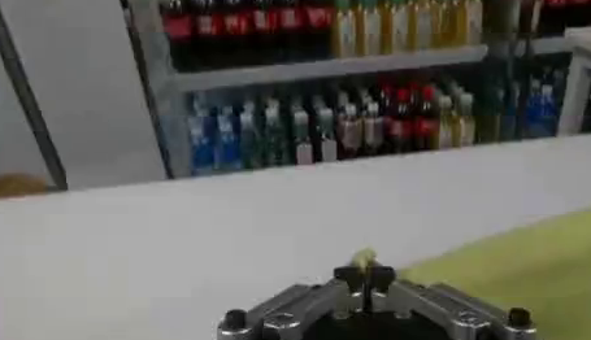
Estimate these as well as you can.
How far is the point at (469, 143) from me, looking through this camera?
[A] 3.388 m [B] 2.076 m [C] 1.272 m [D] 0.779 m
C
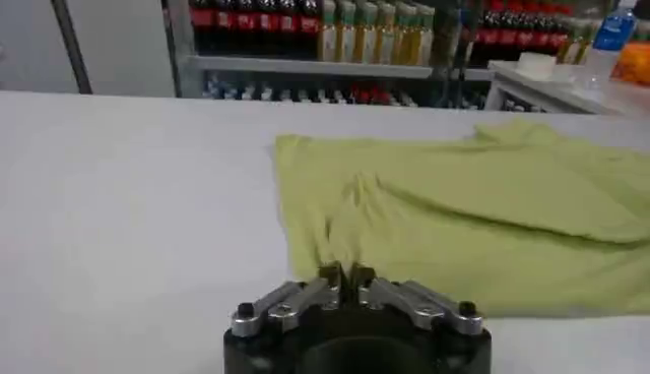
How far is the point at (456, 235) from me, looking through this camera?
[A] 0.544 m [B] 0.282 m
B
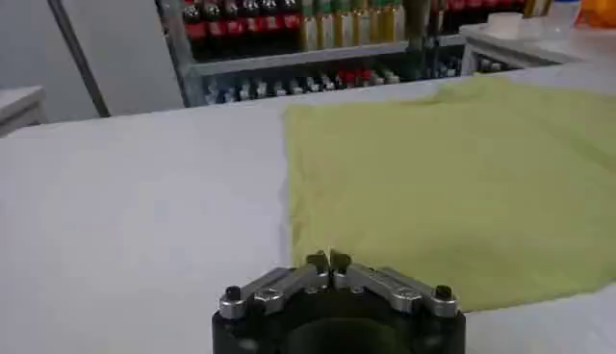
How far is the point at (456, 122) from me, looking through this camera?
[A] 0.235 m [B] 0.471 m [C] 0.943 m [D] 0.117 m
B
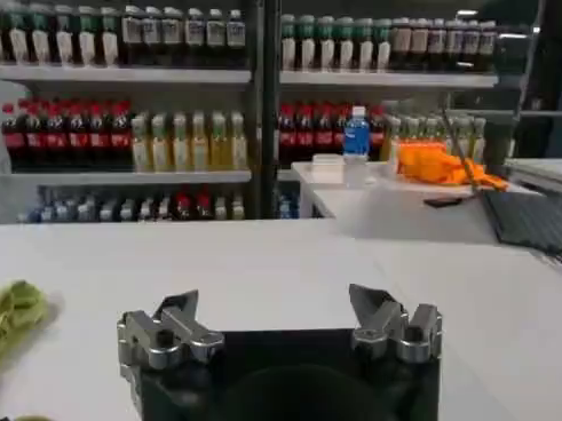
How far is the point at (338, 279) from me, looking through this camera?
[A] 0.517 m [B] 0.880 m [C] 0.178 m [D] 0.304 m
A
